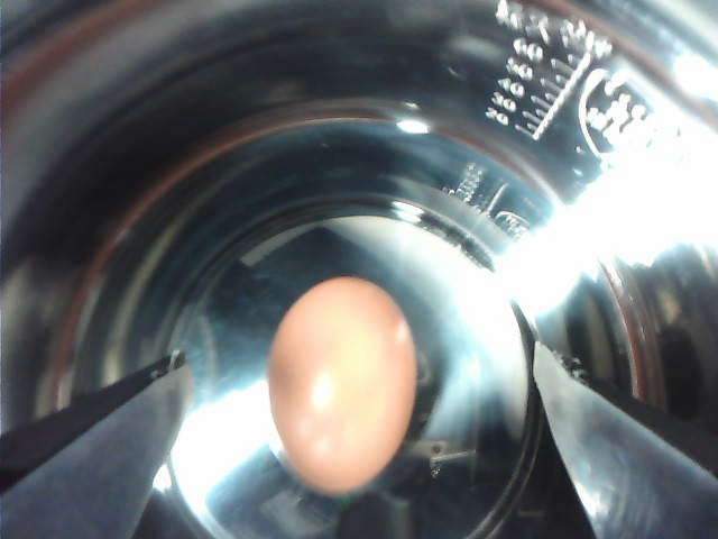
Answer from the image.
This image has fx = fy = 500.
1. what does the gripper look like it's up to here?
It seems to be picking up or placing an egg in a shiny metal container.
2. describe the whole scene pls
The camera looks down into a shiny, round metal container with a brownish egg at the bottom. Grey gripper fingers come in from the lower left and lower right. There are white scale markings at the upper right, and bright glare reflects off the metal.
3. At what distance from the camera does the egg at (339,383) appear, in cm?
That's 12.5 cm.
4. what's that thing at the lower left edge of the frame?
It's a grey gripper finger.
